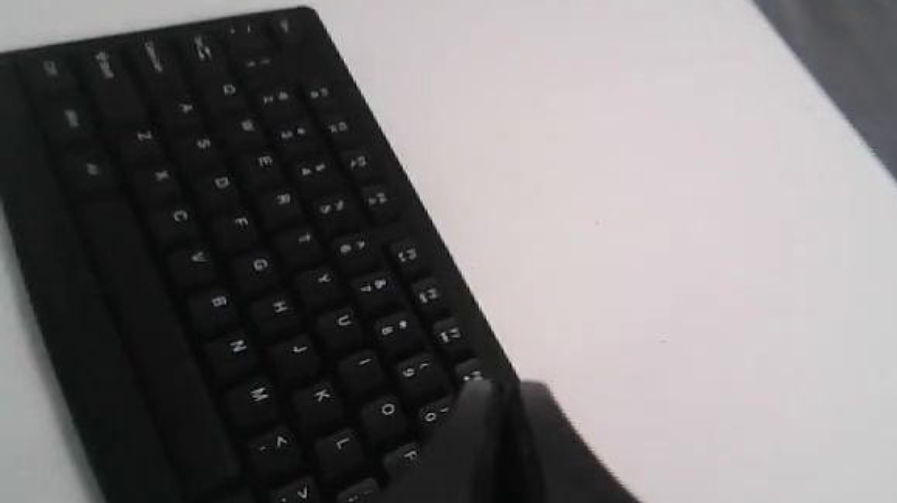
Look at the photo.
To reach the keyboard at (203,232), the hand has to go left.
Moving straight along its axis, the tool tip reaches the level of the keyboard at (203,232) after 17.6cm.
